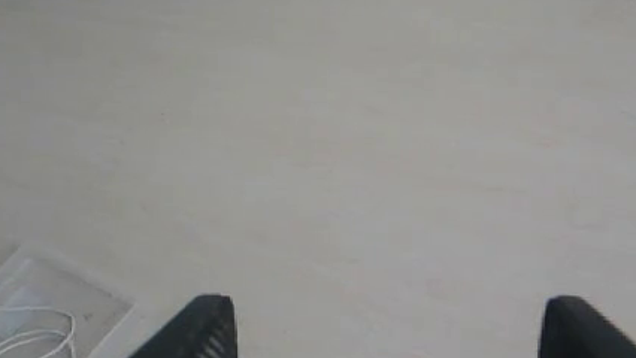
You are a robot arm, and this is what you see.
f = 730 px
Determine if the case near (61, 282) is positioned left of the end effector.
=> Yes.
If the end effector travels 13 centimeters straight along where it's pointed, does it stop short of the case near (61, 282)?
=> Yes.
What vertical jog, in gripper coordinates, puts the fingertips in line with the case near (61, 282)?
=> Down: 18.2 centimeters.
